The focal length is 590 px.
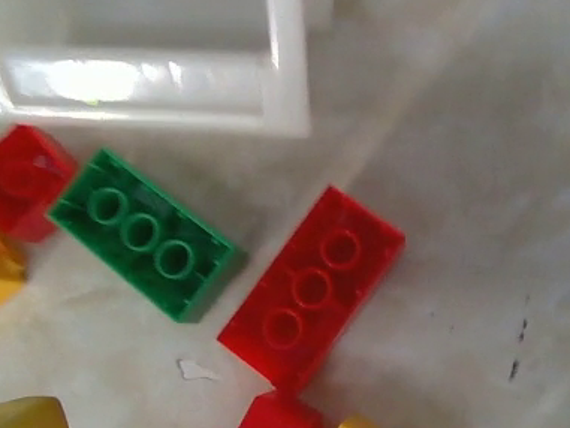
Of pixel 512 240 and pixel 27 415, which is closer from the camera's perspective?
pixel 27 415

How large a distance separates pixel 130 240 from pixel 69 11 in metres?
0.11

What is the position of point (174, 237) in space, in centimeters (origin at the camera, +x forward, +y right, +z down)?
(21.2, -3.8, 0.8)

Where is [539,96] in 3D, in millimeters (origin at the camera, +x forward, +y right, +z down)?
(213, 97, -45)

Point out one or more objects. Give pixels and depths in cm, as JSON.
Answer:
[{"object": "bins", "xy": [289, 18], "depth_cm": 17.4}, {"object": "green brick", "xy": [144, 234], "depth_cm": 21.5}, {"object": "long red brick", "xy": [313, 289], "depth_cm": 19.6}]

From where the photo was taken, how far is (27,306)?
23.9 cm

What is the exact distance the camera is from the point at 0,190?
0.23 meters

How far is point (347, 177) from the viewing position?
0.22 m

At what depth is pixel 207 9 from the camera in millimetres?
246

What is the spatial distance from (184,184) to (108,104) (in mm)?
43

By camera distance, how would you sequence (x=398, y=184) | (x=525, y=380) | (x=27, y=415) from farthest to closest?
(x=398, y=184), (x=525, y=380), (x=27, y=415)

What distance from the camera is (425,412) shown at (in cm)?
19.9

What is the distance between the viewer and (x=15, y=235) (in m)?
0.22

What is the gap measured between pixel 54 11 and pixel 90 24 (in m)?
0.02

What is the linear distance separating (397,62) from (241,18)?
0.217 feet

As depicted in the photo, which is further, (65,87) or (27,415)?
(65,87)

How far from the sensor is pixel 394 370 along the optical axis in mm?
204

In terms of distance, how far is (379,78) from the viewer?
0.747 feet
